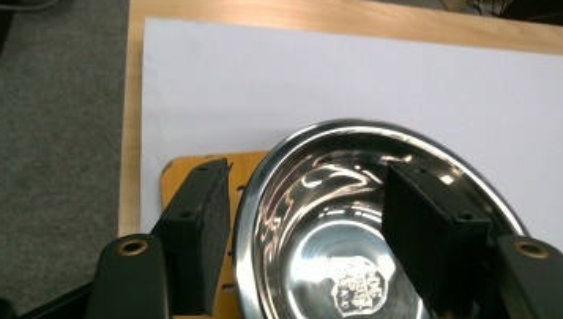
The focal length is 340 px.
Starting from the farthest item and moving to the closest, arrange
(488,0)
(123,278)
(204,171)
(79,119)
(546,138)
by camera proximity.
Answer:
(488,0), (79,119), (546,138), (204,171), (123,278)

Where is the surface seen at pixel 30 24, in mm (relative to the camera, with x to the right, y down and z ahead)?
(-827, -445, 1122)

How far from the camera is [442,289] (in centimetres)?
7.5

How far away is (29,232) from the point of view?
31.33 inches

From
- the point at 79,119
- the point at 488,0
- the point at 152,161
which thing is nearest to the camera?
the point at 152,161

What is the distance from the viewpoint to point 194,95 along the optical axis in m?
0.22

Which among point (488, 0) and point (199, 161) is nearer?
point (199, 161)

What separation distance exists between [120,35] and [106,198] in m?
0.62

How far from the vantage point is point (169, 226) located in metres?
0.07

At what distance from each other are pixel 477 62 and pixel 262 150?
0.25 m

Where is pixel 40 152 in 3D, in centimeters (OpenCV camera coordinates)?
(-64.7, -1.9, 90.4)

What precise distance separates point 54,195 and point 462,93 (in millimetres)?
934

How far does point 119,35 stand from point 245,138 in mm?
1194

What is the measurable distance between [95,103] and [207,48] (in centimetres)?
93.1

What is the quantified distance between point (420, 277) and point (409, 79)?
23.7cm

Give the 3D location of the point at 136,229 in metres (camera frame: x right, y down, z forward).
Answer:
(-0.077, 0.037, 0.180)

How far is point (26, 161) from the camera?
882 mm

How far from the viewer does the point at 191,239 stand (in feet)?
0.23

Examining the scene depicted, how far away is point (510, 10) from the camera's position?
1324 mm

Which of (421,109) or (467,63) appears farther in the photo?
(467,63)

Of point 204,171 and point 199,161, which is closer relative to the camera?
point 204,171

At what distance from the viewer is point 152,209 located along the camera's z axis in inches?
6.85

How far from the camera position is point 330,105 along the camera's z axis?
0.813 feet
